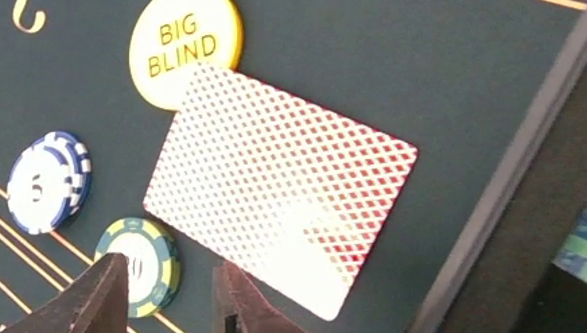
Say the depth of the surface at (181, 53). Tell me briefly.

22.4 cm.

Camera-to-surface at (284, 68) range? Tell me briefly.

The depth is 21.1 cm.

Which is nearer to us in this shot, the surface at (450, 320) or the surface at (236, 244)? Tell me briefly.

The surface at (450, 320) is nearer the lens.

How much distance separates the camera from the surface at (434, 24)? Tell me briefly.

I'd estimate 19.1 cm.

In this picture, how far from the camera is the surface at (298, 247)? Tell me briefly.

I'd estimate 19.9 cm.

Given 10 cm, is the surface at (47, 266) nearer the camera than that? (Y/N)

N

What is the distance between the surface at (434, 24) and the surface at (450, 320), measured point to point? Tell me briefly.

Straight line: 9.9 cm.

